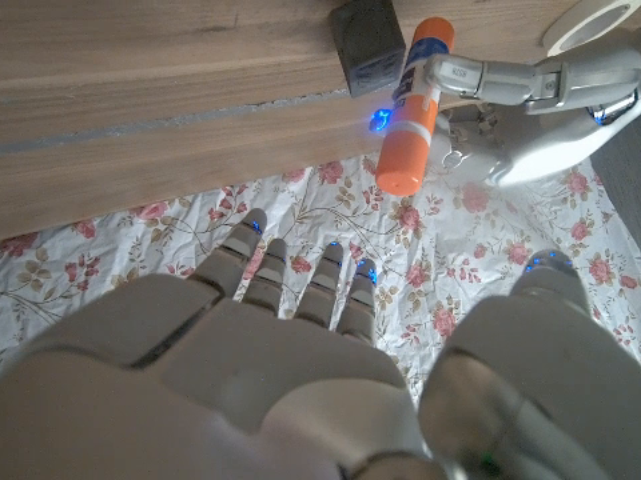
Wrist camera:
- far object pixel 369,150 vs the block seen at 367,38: pixel 369,150
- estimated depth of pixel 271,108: 395 mm
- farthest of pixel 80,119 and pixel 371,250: pixel 371,250
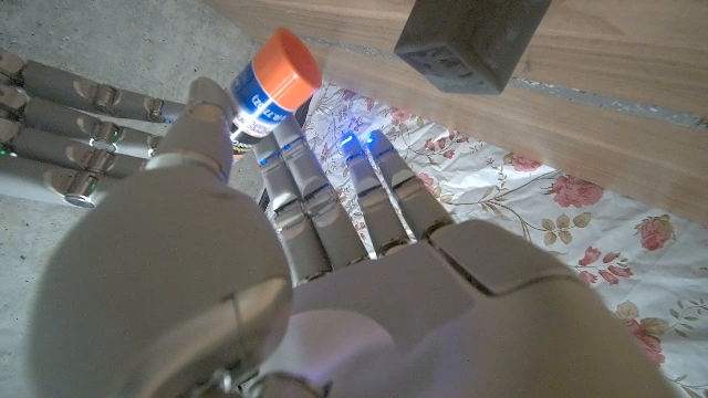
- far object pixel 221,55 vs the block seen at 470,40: pixel 221,55
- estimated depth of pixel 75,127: 159 mm
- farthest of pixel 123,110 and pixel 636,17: pixel 123,110
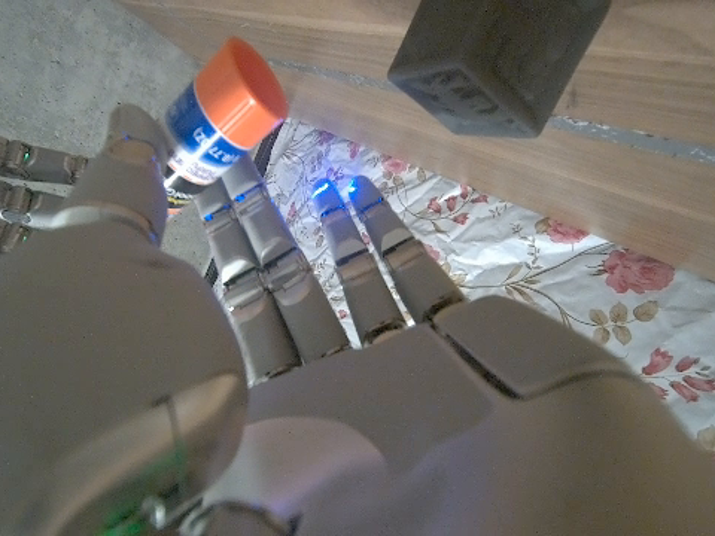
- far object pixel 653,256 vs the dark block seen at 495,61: pixel 653,256
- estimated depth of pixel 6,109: 516 mm
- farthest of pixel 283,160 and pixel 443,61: pixel 283,160
